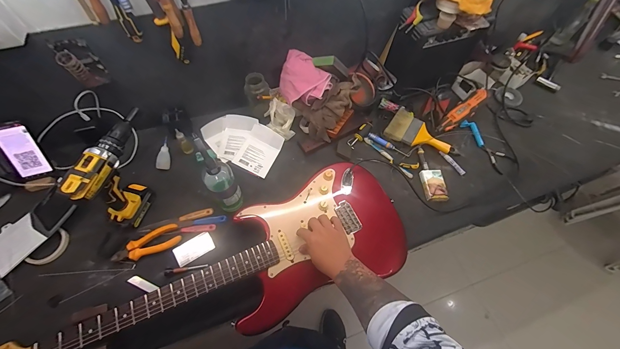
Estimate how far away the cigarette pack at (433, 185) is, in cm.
76.2
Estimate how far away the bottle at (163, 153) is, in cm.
74.7
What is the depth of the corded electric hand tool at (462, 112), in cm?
86.2
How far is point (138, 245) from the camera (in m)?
0.633
